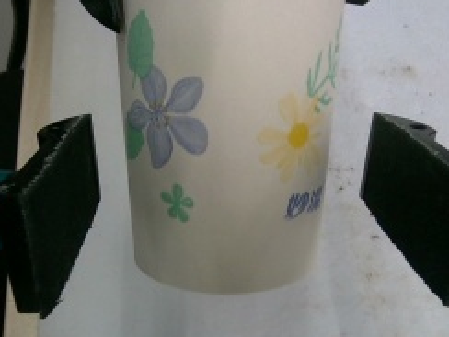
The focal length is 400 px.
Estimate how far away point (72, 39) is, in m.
0.225
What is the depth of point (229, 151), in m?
0.093
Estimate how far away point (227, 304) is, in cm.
16.8
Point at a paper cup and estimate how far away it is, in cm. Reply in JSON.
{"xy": [234, 2], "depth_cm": 8.5}
